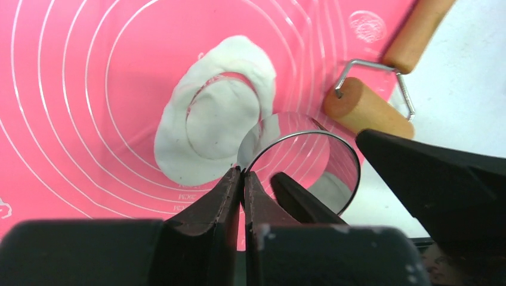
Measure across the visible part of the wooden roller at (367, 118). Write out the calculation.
Real size ≈ 3.7 cm
Opposite edges: (355, 133), (383, 99)
Apparent size = sqrt((383 - 355)^2 + (133 - 99)^2) = 44 px
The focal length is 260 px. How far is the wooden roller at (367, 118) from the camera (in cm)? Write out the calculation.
Depth = focal length * real size / apparent size = 260 * 3.7 / 44 = 21.9 cm
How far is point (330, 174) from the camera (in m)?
0.172
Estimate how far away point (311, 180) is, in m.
0.190
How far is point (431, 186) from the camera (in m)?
0.137
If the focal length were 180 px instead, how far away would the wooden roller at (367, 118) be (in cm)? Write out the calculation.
Depth = focal length * real size / apparent size = 180 * 3.7 / 44 = 15.1 cm
